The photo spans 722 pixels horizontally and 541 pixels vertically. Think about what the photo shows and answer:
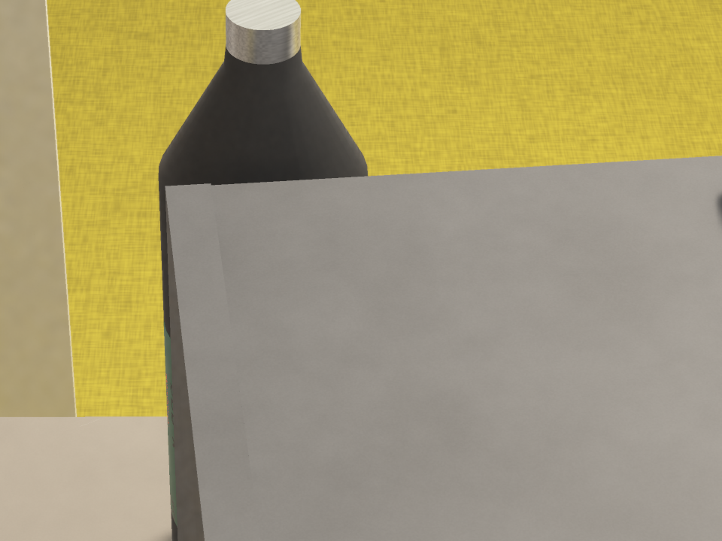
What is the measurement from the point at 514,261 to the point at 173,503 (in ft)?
0.878

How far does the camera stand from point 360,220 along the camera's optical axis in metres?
0.835

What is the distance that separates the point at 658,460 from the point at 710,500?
24 millimetres

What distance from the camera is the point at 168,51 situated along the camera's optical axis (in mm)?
3031

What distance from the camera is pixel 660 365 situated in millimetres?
772

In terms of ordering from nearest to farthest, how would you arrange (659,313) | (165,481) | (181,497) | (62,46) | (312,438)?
(312,438) < (659,313) < (181,497) < (165,481) < (62,46)

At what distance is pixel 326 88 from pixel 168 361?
79.96 inches

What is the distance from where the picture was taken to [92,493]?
3.572 feet

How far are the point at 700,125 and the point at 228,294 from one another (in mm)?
2194

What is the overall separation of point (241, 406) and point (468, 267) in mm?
115

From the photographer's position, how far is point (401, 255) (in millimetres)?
818

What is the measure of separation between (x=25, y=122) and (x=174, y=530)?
0.890 m

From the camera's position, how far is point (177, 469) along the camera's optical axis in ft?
3.011

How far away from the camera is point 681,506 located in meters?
0.716

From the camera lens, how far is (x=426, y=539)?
2.300 feet

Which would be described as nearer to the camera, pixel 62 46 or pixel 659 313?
pixel 659 313

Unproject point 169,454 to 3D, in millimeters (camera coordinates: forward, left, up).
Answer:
(1000, 88, -85)

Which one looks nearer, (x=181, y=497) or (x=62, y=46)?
(x=181, y=497)

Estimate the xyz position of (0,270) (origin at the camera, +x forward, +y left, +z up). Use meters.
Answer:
(1.950, 0.324, 0.000)

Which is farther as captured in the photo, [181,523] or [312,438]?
[181,523]

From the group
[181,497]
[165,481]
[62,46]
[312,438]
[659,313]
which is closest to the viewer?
[312,438]

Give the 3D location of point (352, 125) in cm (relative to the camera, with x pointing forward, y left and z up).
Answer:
(290.0, 1.2, 19.4)

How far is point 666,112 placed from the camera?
2.945m
